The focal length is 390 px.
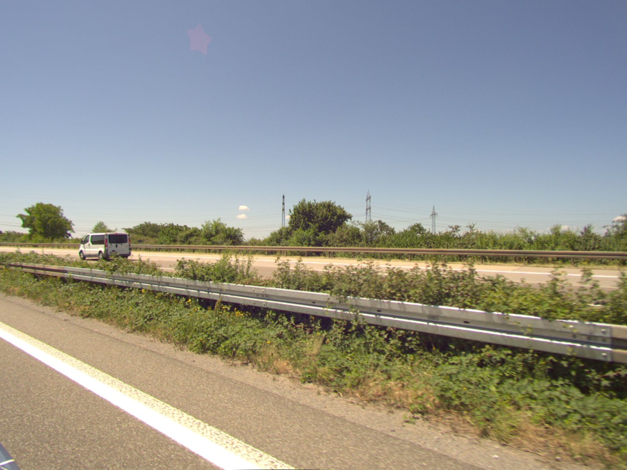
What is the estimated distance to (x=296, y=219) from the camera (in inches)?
1291

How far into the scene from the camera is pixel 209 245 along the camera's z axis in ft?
129

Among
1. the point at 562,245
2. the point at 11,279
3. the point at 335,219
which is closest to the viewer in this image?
the point at 11,279

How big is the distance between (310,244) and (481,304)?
2690 centimetres

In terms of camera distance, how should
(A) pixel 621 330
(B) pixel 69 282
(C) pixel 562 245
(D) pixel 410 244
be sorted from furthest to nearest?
1. (D) pixel 410 244
2. (C) pixel 562 245
3. (B) pixel 69 282
4. (A) pixel 621 330

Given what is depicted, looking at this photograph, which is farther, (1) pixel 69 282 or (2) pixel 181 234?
(2) pixel 181 234

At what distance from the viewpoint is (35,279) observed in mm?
12273

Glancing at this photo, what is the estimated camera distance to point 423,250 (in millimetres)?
23197

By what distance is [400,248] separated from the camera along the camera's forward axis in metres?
27.1

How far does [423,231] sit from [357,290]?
17.8 metres

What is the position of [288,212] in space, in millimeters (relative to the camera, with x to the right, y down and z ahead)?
(-2159, -1882, 33284)

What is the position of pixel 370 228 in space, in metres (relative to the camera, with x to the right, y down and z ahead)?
(4.16, -0.46, 29.18)

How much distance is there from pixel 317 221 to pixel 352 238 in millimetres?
3638

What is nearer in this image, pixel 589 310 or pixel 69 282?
pixel 589 310

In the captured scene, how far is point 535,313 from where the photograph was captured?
3.64 metres

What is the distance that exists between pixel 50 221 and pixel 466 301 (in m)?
77.9

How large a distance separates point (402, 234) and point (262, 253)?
1232 cm

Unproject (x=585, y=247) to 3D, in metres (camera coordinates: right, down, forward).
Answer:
(13.87, 0.62, 21.13)

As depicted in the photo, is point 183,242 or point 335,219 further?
point 183,242

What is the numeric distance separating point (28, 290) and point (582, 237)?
24.5 meters

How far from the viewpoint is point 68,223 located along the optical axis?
6956 cm

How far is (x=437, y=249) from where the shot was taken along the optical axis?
2622cm

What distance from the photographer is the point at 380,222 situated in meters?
29.2
